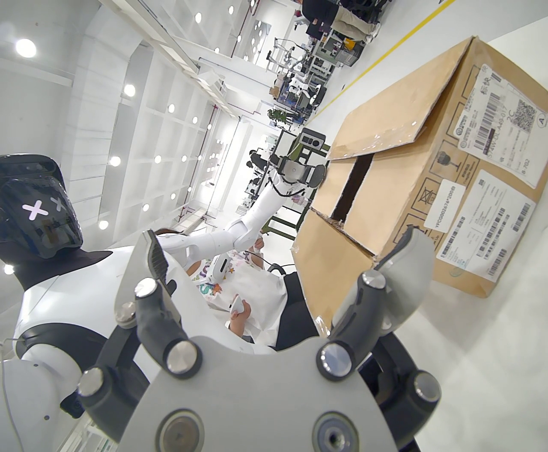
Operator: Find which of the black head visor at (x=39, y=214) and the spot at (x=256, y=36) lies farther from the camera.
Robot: the spot at (x=256, y=36)
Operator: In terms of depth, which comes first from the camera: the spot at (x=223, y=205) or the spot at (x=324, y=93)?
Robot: the spot at (x=324, y=93)
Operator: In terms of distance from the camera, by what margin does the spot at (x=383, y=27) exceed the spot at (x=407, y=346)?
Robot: about 257 cm
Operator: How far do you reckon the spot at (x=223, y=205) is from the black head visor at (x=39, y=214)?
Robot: about 706 cm
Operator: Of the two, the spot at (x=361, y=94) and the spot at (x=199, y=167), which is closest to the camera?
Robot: the spot at (x=361, y=94)
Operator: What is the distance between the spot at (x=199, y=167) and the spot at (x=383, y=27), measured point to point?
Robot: about 631 cm
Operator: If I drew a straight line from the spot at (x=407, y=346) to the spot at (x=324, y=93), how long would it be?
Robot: about 594 cm
